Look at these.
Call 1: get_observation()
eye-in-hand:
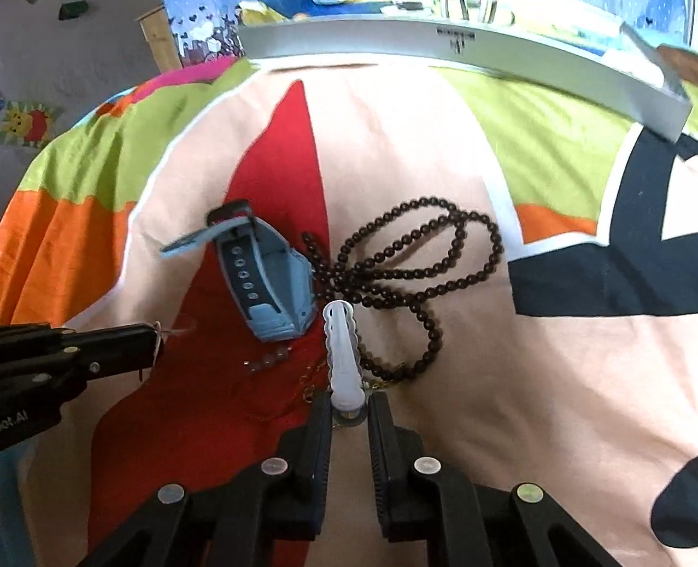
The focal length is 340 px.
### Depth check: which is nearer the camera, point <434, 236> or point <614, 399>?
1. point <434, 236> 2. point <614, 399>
2

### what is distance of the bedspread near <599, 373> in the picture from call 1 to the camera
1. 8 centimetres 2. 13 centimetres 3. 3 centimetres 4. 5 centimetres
2

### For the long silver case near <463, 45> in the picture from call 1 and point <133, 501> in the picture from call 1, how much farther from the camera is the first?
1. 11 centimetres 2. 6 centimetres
2

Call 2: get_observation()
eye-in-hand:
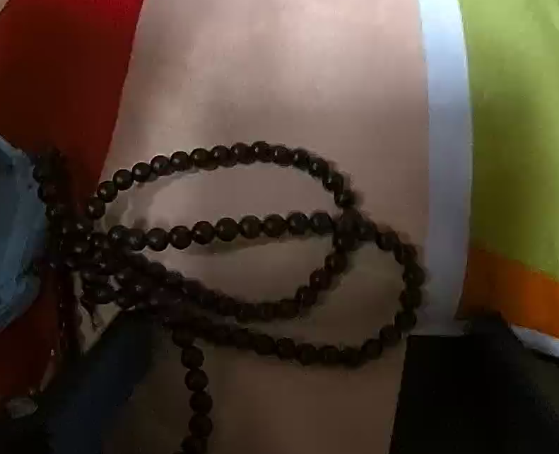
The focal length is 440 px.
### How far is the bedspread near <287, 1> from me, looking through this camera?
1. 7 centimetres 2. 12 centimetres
2

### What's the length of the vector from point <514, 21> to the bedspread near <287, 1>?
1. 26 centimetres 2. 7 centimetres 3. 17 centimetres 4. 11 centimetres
2

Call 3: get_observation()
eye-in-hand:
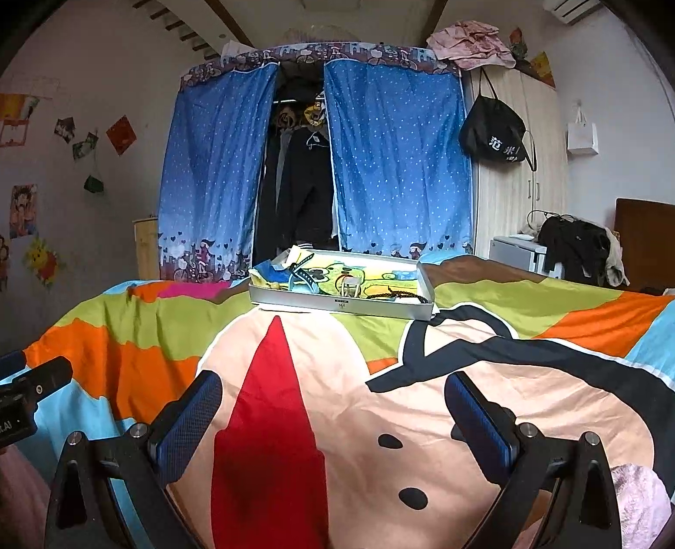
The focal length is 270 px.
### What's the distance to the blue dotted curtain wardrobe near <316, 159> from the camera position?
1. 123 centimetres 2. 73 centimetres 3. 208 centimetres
1

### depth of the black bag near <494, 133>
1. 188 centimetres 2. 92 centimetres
2

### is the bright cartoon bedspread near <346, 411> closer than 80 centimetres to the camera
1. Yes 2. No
1

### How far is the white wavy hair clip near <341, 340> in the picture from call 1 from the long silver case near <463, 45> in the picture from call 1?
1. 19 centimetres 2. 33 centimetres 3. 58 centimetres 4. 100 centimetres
1

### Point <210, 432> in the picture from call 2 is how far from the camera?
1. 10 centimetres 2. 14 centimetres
1

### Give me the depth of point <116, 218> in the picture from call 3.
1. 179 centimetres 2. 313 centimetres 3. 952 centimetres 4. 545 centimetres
1

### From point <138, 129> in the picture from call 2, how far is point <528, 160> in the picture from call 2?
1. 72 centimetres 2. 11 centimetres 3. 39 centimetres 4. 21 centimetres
2

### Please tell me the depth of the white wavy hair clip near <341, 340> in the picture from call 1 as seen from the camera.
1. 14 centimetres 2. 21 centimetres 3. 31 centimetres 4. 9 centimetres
1

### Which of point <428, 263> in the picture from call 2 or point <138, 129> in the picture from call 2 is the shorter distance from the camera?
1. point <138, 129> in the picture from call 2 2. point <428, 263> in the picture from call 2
2

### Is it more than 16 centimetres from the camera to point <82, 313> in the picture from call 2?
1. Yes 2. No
2

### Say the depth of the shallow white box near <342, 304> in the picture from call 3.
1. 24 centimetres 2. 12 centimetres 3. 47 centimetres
3

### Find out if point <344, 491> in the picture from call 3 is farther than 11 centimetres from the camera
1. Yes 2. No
1

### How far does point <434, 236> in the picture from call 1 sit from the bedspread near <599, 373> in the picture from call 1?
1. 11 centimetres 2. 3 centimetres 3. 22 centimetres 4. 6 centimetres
1

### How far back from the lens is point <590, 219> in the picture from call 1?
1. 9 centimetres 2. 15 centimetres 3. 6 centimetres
2

